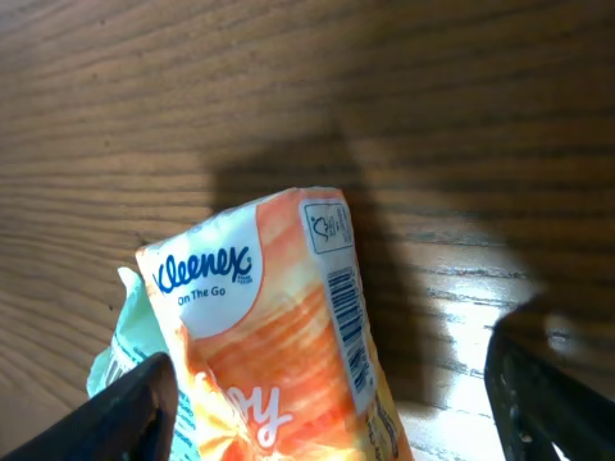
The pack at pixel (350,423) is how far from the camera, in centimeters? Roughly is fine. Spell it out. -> eight centimetres
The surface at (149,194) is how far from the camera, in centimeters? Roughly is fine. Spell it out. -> fourteen centimetres
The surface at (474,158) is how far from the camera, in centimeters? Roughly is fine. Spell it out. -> eight centimetres
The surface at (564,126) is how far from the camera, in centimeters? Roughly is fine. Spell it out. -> seven centimetres
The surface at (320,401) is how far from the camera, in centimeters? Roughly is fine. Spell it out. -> eight centimetres
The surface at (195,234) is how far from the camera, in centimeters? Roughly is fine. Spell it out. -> nine centimetres
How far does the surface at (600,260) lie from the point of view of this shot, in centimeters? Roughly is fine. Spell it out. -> eight centimetres
